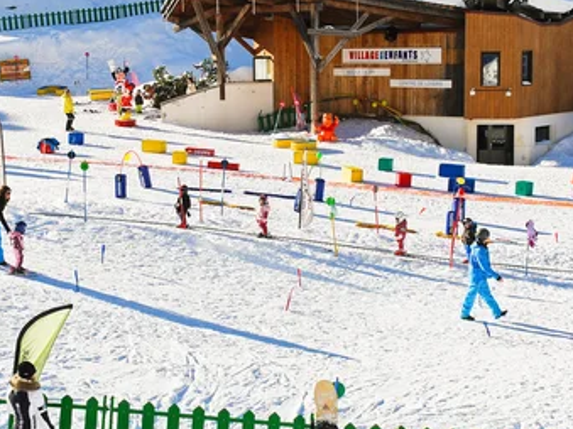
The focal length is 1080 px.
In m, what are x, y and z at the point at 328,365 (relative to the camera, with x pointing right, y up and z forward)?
(0.53, -1.91, 13.67)

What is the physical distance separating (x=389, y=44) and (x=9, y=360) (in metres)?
22.4

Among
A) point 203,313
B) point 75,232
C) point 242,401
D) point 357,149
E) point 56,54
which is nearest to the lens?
point 242,401

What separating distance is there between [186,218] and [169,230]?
424mm

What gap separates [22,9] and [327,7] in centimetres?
1918

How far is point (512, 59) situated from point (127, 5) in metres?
22.5

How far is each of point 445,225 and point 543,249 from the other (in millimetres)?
2208

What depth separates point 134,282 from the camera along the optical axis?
1700 cm

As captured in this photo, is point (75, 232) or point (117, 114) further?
point (117, 114)

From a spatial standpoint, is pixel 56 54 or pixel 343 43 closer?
pixel 343 43

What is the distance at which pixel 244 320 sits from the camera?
50.8 feet

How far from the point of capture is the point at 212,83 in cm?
3564

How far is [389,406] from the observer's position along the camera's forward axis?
12171 mm

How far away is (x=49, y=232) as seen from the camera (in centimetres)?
1929

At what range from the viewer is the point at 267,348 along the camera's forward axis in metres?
14.2

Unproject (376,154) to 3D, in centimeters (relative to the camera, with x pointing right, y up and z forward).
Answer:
(243, 163, 2931)

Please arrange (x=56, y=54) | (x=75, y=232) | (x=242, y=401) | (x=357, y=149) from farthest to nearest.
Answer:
(x=56, y=54), (x=357, y=149), (x=75, y=232), (x=242, y=401)

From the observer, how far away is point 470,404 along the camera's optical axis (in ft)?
40.3

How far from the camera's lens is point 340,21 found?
34639 millimetres

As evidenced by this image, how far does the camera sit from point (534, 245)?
19.5 m

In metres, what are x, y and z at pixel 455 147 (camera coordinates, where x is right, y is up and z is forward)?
(5.11, 2.02, 32.72)

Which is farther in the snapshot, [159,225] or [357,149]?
[357,149]

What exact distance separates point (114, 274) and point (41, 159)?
9987mm
